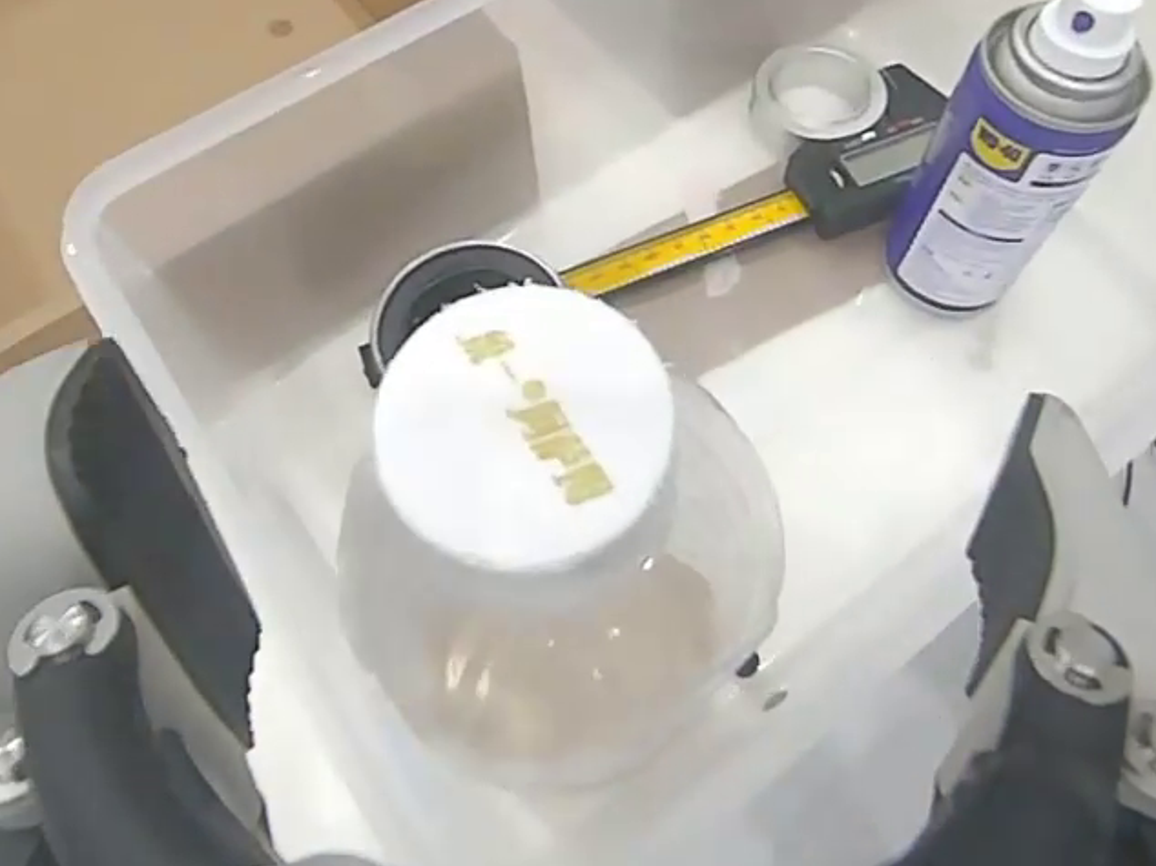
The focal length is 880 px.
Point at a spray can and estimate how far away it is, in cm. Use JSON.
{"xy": [1056, 84], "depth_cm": 20.5}
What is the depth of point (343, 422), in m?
0.284
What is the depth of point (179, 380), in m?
0.188
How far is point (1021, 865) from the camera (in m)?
0.069
